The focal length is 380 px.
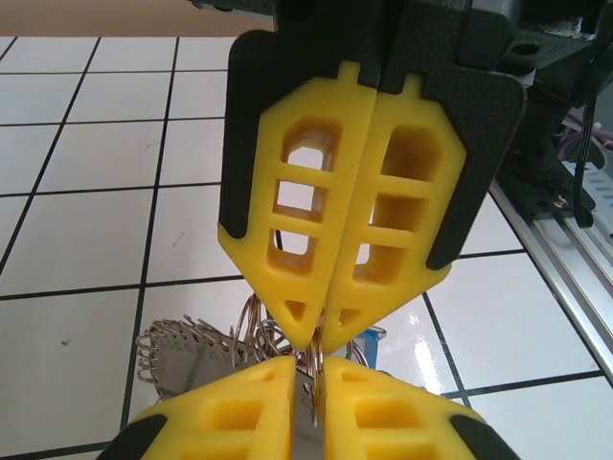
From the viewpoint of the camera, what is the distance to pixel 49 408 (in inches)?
8.39

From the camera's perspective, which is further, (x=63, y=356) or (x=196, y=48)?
(x=196, y=48)

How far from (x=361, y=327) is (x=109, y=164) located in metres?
0.33

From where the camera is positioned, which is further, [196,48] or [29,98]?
[196,48]

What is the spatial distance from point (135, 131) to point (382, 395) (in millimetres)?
378

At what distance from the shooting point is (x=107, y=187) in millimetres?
325

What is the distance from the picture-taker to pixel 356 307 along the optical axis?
89 millimetres

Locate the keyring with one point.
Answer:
[251,318]

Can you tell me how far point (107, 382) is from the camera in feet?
0.73

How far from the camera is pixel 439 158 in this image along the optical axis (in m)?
0.07

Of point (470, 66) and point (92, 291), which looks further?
point (92, 291)

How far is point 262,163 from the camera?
0.242 ft

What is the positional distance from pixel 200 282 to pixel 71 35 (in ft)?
1.57

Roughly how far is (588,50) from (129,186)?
375mm

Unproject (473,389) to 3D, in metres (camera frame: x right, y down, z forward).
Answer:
(0.105, 0.098, 0.234)

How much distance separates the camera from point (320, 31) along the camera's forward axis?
6.4cm

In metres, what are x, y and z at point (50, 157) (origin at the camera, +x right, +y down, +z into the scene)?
(-0.235, -0.069, 0.346)

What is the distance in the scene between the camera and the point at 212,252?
288mm

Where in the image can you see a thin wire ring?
(313, 375)
